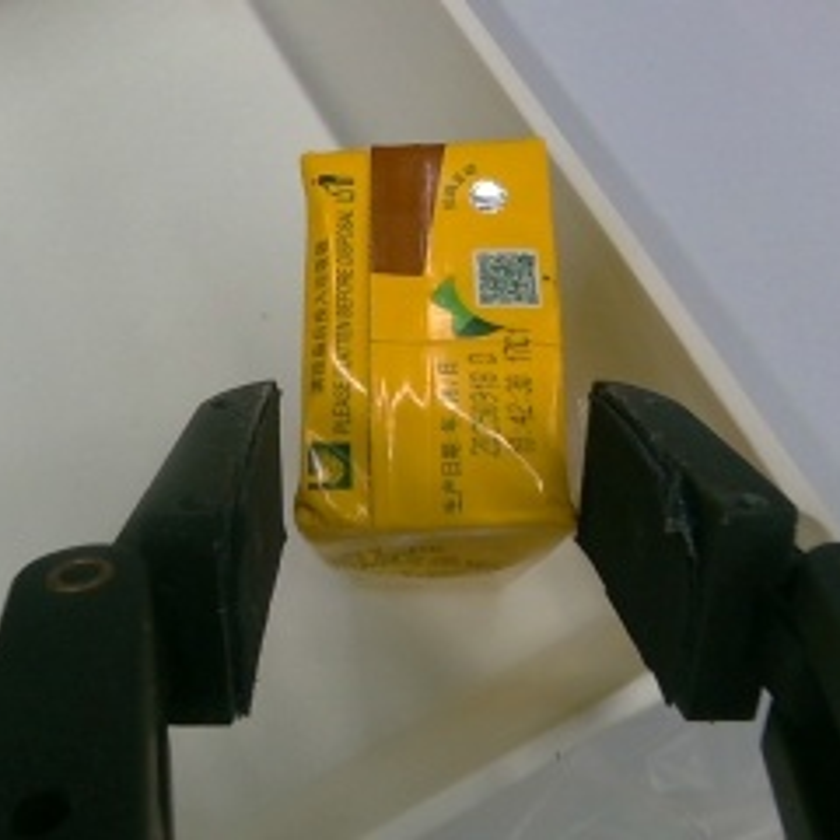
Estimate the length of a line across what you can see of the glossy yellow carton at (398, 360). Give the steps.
Real size ≈ 3.8 cm
Opposite edges: (302, 365), (561, 353)
Size in pixels = √((561 - 302)² + (365 - 353)²) = 259 px
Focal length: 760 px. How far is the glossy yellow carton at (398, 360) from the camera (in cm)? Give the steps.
Depth = focal length · real size / size in pixels = 760 · 3.8 / 259 = 11.2 cm
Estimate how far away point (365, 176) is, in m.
0.12
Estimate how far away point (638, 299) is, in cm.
14.6
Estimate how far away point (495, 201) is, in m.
0.12
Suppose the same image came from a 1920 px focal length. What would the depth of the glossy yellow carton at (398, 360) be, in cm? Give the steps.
Depth = focal length · real size / size in pixels = 1920 · 3.8 / 259 = 28.2 cm
